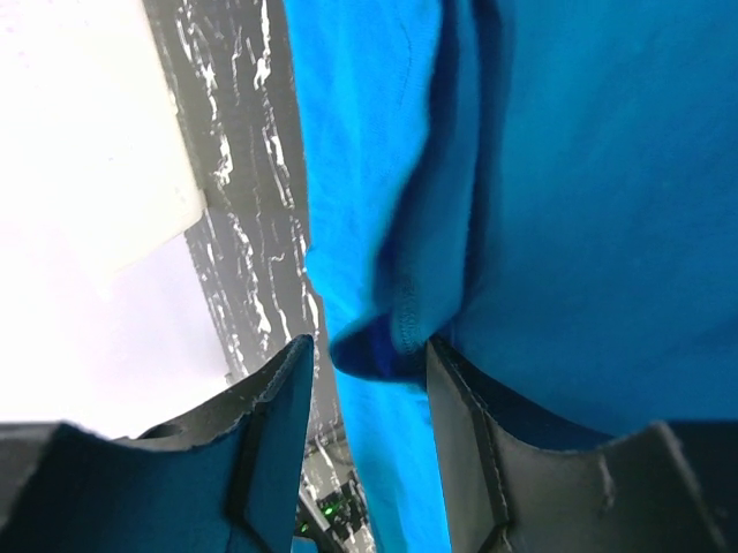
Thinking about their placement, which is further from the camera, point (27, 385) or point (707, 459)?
point (27, 385)

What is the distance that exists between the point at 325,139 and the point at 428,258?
65 mm

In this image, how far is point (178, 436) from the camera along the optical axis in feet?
0.22

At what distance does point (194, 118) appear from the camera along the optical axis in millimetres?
337

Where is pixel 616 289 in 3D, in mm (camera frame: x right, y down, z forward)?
(57, 2, 105)

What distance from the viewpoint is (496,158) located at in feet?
0.37

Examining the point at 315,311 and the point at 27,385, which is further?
the point at 27,385

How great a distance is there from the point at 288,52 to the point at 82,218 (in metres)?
0.23

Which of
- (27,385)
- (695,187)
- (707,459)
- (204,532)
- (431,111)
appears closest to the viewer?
(707,459)

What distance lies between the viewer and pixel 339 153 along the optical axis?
0.531ft

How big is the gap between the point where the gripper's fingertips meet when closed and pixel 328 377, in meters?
0.18

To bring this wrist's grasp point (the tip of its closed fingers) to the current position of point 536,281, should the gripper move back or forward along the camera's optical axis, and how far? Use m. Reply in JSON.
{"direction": "back", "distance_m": 0.029}

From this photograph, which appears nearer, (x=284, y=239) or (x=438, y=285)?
(x=438, y=285)

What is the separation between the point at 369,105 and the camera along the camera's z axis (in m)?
0.13

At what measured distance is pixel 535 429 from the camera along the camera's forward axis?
7.0 cm

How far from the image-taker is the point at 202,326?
731mm

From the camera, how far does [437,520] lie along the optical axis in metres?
0.24

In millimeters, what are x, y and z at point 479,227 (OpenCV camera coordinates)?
(29, -15, 126)

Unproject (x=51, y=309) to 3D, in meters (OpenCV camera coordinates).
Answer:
(-0.419, 0.036, 0.581)

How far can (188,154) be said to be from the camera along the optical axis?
378 millimetres

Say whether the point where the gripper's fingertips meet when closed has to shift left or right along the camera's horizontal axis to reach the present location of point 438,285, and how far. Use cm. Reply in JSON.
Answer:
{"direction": "right", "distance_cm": 2.1}

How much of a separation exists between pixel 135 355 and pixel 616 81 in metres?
0.74

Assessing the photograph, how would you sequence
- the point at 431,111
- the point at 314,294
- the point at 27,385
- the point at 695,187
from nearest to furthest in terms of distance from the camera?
1. the point at 695,187
2. the point at 431,111
3. the point at 314,294
4. the point at 27,385

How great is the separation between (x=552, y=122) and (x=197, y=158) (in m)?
0.34

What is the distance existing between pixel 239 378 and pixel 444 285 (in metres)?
0.59

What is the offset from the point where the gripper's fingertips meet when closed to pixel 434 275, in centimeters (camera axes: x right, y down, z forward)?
(2.0, -2.1, -1.4)
